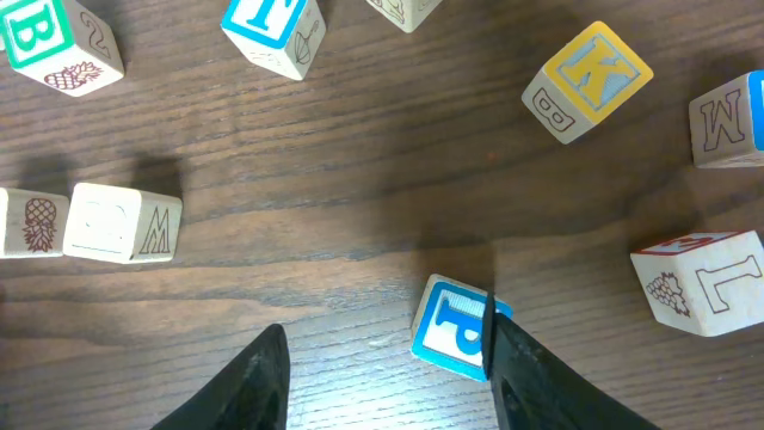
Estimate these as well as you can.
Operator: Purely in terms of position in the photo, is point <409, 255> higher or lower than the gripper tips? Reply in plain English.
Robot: In the photo, point <409, 255> appears higher than the gripper tips.
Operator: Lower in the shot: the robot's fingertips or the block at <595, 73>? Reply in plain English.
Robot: In the shot, the robot's fingertips appear lower than the block at <595, 73>.
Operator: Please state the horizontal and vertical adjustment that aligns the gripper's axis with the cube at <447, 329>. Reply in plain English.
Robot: Shift 2.5 cm right and 2.5 cm down.
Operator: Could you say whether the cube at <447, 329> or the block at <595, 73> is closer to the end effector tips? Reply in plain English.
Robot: The closer one is the cube.
